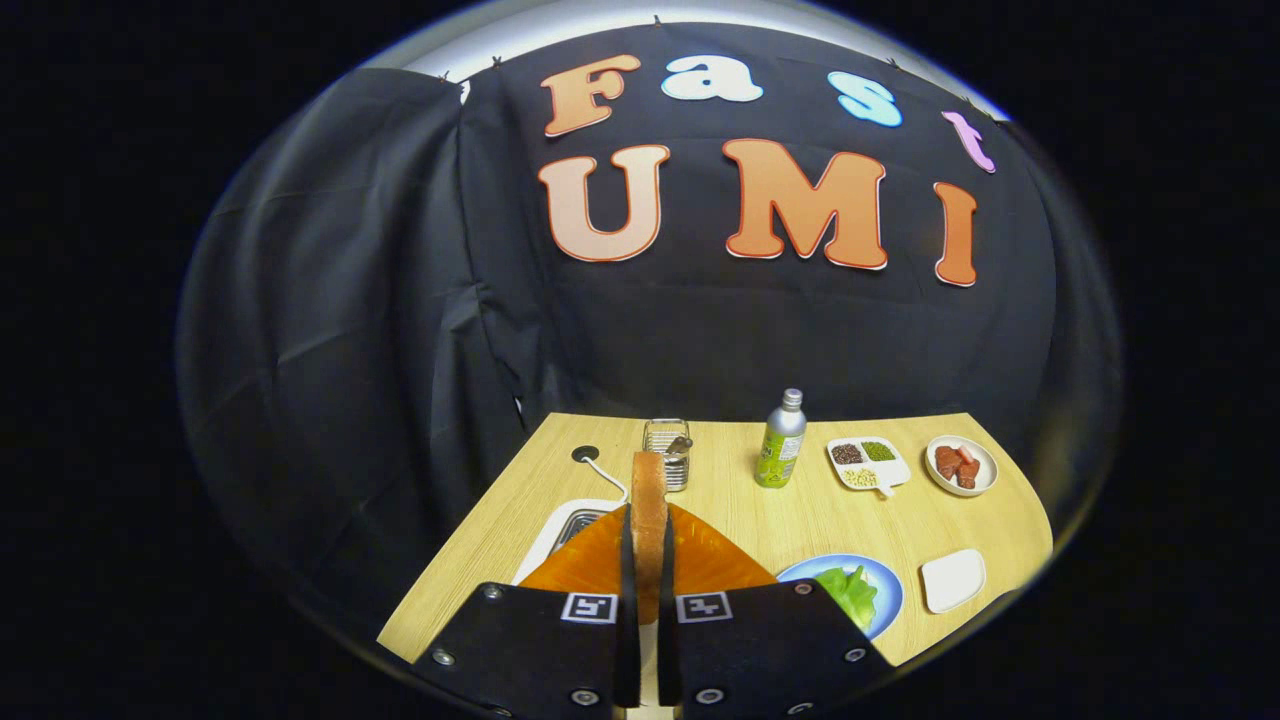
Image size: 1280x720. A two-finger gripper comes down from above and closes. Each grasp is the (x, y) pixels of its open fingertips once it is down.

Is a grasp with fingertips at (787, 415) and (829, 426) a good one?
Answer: No

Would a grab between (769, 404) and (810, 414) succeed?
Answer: Yes

